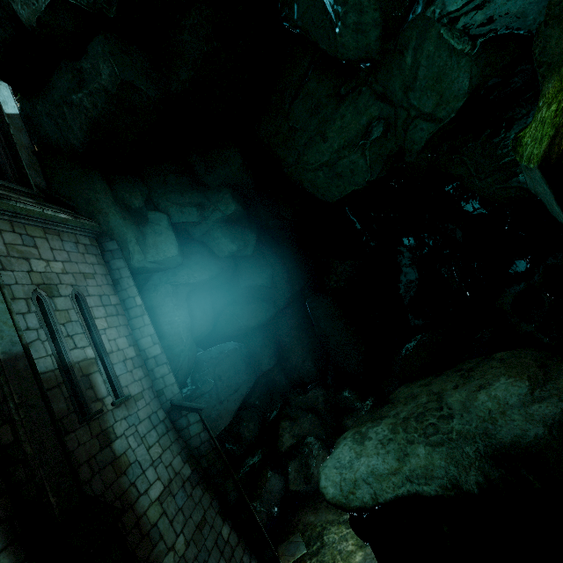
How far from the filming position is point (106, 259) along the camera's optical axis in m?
8.82

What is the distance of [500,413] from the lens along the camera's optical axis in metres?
5.54

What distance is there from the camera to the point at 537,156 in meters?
3.28

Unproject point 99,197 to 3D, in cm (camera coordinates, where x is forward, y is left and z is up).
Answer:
(885, 571, 264)

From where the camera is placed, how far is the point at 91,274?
26.4 ft

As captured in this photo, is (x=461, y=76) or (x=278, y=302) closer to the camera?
(x=461, y=76)

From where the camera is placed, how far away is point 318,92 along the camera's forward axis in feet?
24.9

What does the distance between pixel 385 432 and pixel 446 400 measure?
62.7 inches

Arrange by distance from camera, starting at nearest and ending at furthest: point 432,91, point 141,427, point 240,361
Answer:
1. point 432,91
2. point 141,427
3. point 240,361

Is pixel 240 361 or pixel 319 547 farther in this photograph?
pixel 240 361

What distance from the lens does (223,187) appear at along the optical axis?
1064 centimetres

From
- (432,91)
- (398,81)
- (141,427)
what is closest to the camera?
(432,91)

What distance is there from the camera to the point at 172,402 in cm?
834

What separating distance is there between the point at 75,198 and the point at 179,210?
306 centimetres

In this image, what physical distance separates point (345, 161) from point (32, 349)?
8651mm

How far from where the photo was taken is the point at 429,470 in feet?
18.1

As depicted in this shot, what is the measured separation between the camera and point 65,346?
6.39m

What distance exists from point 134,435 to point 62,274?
14.6 ft

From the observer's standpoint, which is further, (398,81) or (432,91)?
(398,81)

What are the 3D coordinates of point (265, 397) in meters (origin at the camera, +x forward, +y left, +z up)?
(16.25, 0.94, -6.68)

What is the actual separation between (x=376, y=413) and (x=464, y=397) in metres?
2.48

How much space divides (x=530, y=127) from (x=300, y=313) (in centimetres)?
1368

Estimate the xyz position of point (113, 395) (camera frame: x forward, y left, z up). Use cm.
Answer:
(695, 416, -281)
